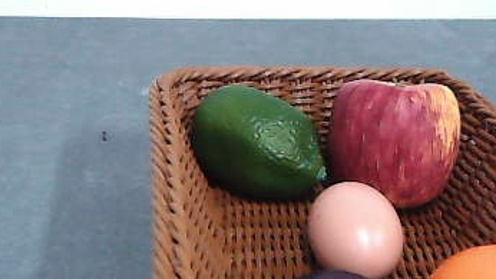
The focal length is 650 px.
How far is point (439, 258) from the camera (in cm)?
33.7
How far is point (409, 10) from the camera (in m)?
0.745
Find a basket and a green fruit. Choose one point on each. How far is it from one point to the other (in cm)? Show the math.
Basket: pixel (225, 248), depth ≈ 33.3 cm
Green fruit: pixel (254, 140), depth ≈ 34.8 cm
Offset across the image ≈ 5.9 cm
Depth offset = 34.8 − 33.3 = 1.5 cm
Straight-line distance = √(offset across the image² + depth offset²) = √(5.9² + 1.5²) = 6.1 cm
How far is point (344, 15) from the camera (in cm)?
73.9
